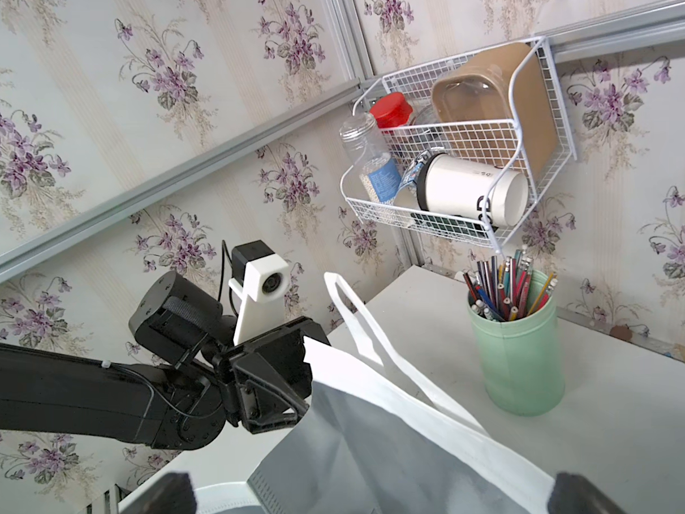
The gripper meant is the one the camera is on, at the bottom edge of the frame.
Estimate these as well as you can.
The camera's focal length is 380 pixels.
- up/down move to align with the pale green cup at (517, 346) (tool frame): down by 17.9 centimetres
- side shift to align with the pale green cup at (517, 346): right by 17.6 centimetres
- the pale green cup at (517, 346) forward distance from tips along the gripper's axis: 30.5 centimetres
